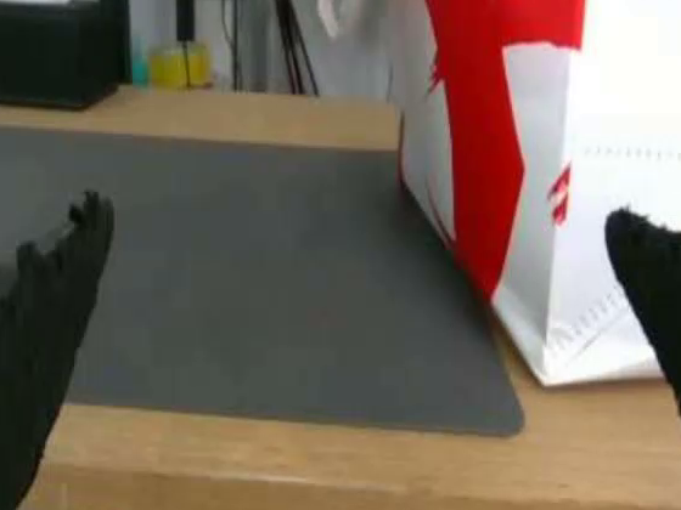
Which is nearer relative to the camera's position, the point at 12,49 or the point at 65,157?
the point at 65,157

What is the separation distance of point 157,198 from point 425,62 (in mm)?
256

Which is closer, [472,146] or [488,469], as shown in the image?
[488,469]

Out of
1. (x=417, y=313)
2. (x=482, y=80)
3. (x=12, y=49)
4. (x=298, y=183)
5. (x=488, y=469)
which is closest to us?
(x=488, y=469)

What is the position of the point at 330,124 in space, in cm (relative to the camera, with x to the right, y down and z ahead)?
(-1.4, -12.2, 73.4)

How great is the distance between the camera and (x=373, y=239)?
44.7cm

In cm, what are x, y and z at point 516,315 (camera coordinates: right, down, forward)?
(8.9, 2.3, 30.9)

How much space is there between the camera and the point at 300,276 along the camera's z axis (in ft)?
1.286

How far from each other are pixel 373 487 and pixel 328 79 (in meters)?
2.965

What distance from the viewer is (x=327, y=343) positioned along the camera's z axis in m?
0.330

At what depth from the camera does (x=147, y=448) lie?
0.253m

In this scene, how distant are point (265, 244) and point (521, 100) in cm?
21.1

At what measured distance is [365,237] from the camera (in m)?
0.450

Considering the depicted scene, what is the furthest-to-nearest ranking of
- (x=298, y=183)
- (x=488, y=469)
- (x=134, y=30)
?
(x=134, y=30) → (x=298, y=183) → (x=488, y=469)

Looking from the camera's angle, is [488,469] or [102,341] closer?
[488,469]

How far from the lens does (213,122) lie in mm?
708

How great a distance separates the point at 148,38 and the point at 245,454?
1.081m

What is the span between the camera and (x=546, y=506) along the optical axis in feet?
0.811

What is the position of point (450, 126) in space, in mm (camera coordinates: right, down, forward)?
(61, -54, 334)

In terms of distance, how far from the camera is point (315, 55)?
3.067 m

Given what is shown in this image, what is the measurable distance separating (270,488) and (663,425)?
18.6 centimetres

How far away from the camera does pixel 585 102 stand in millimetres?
267
